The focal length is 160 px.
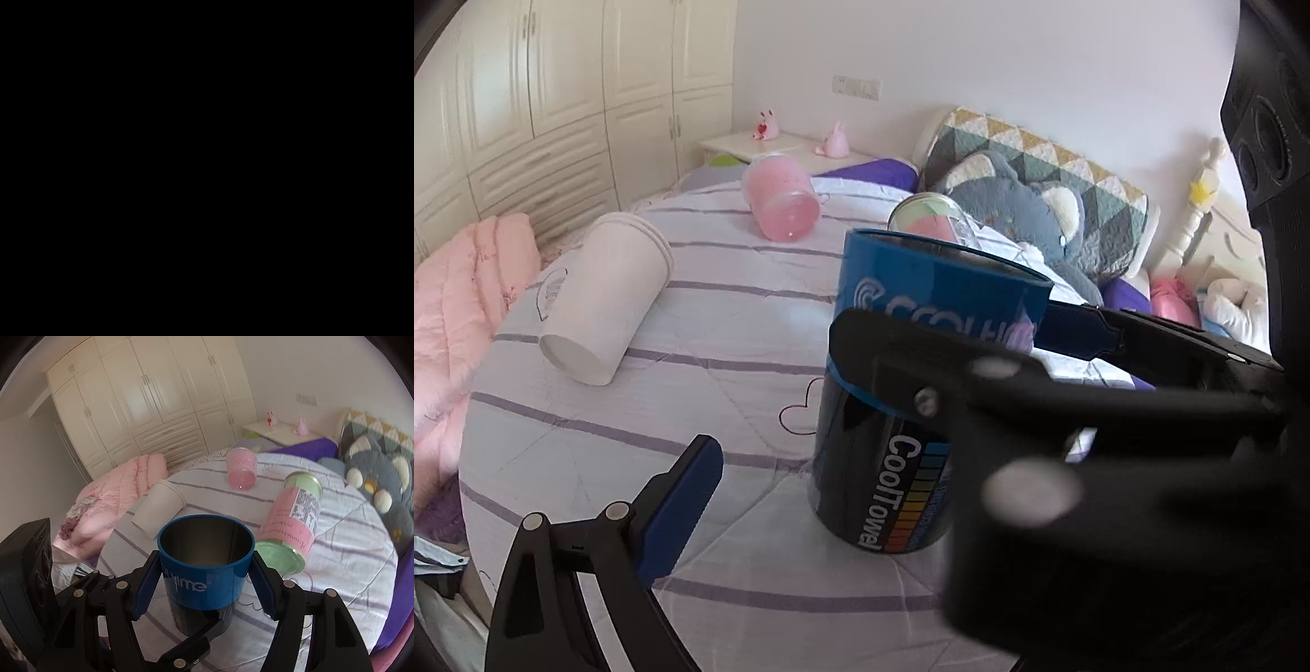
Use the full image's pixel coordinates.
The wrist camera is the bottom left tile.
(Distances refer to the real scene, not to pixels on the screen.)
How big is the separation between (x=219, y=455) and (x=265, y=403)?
2.921 ft

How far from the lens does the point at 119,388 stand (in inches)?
47.01

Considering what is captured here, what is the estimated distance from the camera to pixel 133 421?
1.50 meters

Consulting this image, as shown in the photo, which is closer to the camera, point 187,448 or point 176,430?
point 176,430

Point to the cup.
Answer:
(207, 568)

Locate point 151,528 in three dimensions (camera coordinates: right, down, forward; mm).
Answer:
(-87, 26, 256)

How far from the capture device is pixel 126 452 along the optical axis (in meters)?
1.70

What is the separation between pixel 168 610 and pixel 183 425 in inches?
75.16

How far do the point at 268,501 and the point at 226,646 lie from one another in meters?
0.23

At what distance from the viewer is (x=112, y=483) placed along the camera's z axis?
1064mm

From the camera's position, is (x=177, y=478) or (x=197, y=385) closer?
(x=177, y=478)

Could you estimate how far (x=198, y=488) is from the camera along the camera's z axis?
35.1 centimetres

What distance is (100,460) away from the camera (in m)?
1.65

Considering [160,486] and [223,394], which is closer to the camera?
[160,486]

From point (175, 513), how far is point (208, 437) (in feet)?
5.94

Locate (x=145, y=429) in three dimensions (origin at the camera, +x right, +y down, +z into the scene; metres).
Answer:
(-0.681, -0.976, 1.599)

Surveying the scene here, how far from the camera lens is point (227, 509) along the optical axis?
27.7 centimetres

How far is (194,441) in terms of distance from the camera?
1825mm
